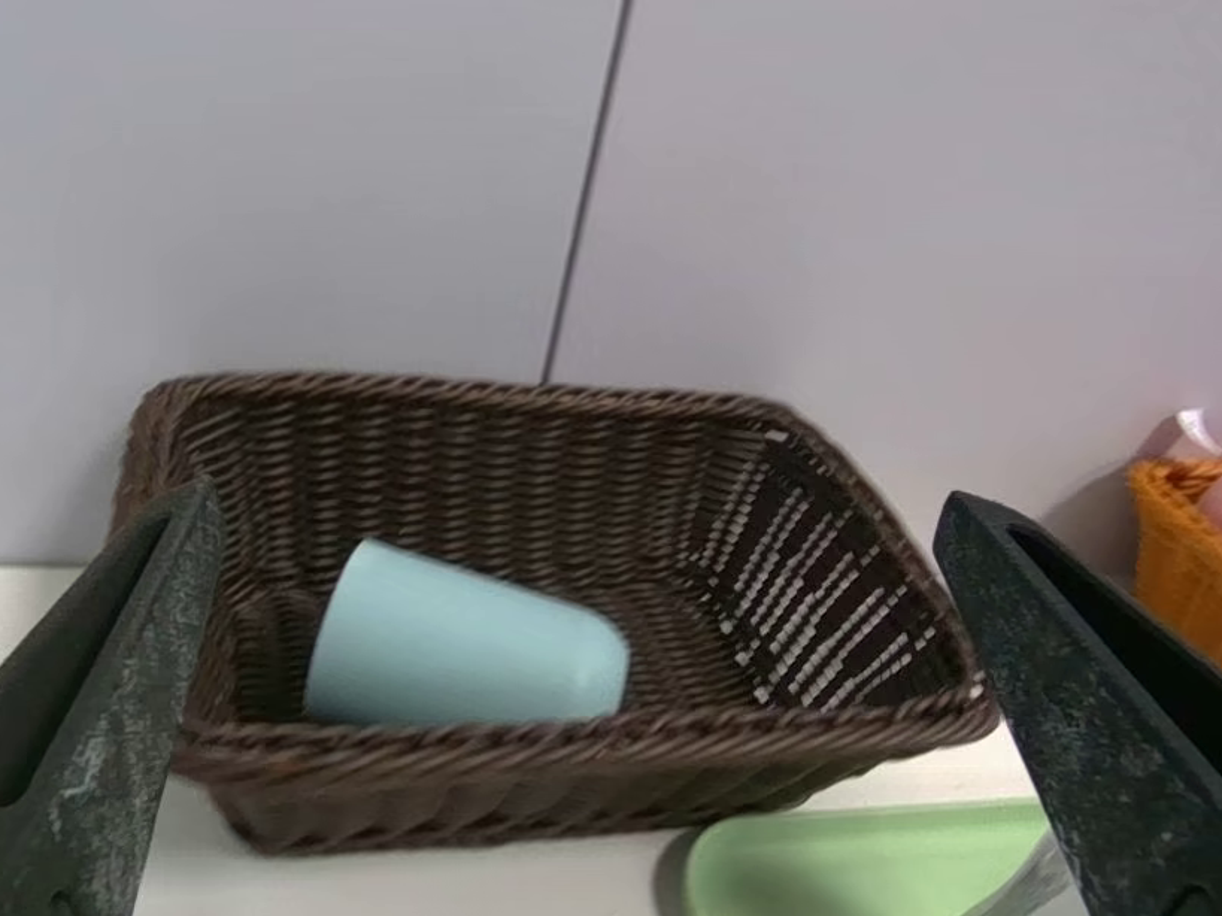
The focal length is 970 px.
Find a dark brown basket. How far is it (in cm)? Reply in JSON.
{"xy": [666, 504], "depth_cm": 46.4}
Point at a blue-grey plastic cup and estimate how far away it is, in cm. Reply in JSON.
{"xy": [448, 646], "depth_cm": 32.6}
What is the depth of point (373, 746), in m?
0.264
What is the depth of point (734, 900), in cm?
35.4
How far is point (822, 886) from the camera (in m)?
0.364
